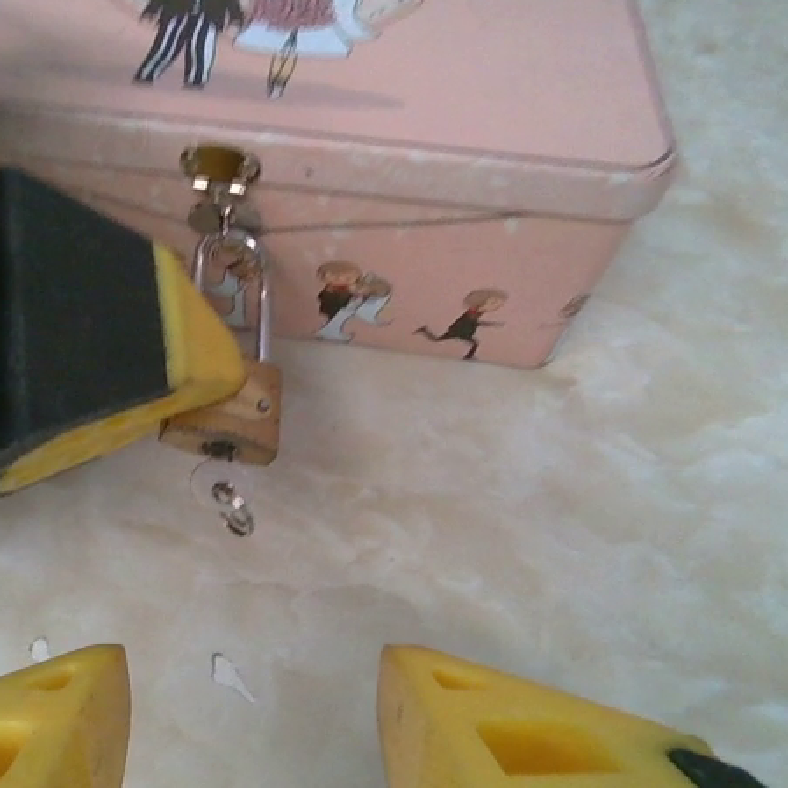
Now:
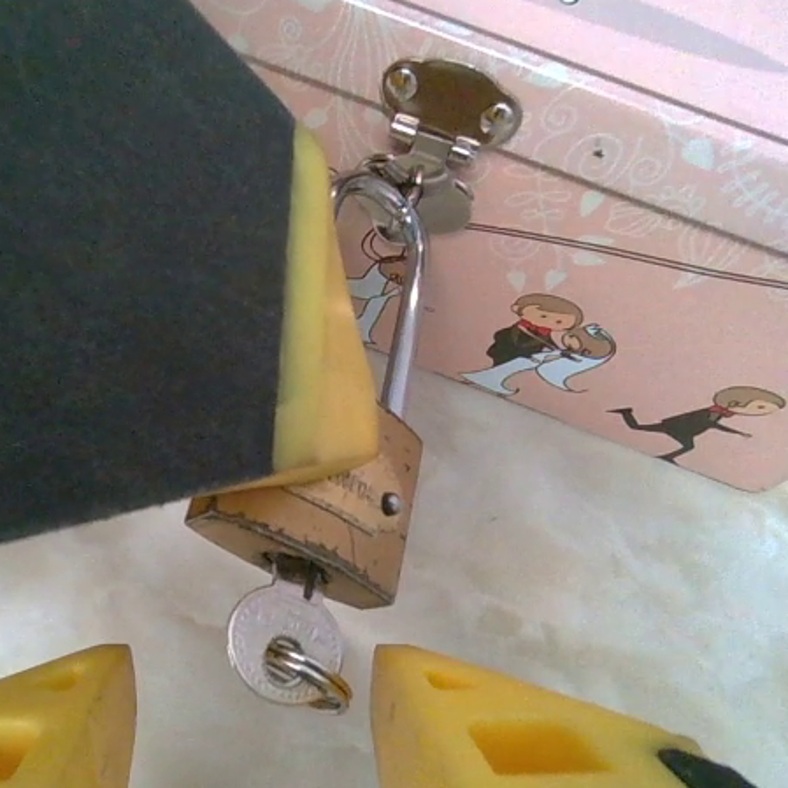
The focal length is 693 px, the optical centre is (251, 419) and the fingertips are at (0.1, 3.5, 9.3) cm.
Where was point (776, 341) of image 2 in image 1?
[473, 255]
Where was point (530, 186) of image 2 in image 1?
[287, 199]
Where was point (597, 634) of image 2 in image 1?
[413, 486]
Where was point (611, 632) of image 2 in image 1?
[424, 484]
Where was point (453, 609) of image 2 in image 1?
[311, 487]
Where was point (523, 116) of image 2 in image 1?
[262, 161]
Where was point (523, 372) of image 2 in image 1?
[349, 319]
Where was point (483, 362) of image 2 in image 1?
[322, 319]
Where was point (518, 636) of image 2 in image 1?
[358, 497]
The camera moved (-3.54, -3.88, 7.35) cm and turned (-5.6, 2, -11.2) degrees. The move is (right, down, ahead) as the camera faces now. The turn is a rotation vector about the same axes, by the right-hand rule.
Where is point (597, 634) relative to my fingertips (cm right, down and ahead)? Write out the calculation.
Match in image 1: (413, 486)
Lens distortion: small
With the camera's turn undone = (413, 486) rotated by (5.6, -2, 11.2) degrees = (378, 446)
Shift in x = 378 − 597 = -219 px
Pixels from centre = 378 − 251 = 127 px
Depth = (focal length × move right − pixels from centre × move ahead) / shift = (693 × (-3.54) − 127 × 7.35) / (-219) = (-2453.22 − 933.45) / (-219) = -3386.67 / (-219) = 15.5 cm
Right of the camera = (x − centre x) × depth / focal length = (597 − 251) × 15.5 / 693 = 7.7 cm
Down from the camera = (y − centre y) × depth / focal length = (634 − 419) × 15.5 / 693 = 4.8 cm
From the fingertips = (right, down, depth) − fingertips = (7.7, 4.8, 15.5) − (0.1, 3.5, 9.3) = (7.6, 1.3, 6.2) cm
If I closed now, would that point be between the fingertips? no
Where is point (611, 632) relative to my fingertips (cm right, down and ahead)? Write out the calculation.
Match in image 1: (424, 484)
Lens distortion: small
With the camera's turn undone = (424, 484) rotated by (5.6, -2, 11.2) degrees = (389, 446)
Shift in x = 389 − 611 = -222 px
Pixels from centre = 389 − 251 = 138 px
Depth = (focal length × move right − pixels from centre × move ahead) / shift = (693 × (-3.54) − 138 × 7.35) / (-222) = (-2453.22 − 1014.3) / (-222) = -3467.52 / (-222) = 15.6 cm
Right of the camera = (x − centre x) × depth / focal length = (611 − 251) × 15.6 / 693 = 8.1 cm
Down from the camera = (y − centre y) × depth / focal length = (632 − 419) × 15.6 / 693 = 4.8 cm
From the fingertips = (right, down, depth) − fingertips = (8.1, 4.8, 15.6) − (0.1, 3.5, 9.3) = (8.0, 1.3, 6.3) cm
If I closed now, would that point be between the fingertips? no
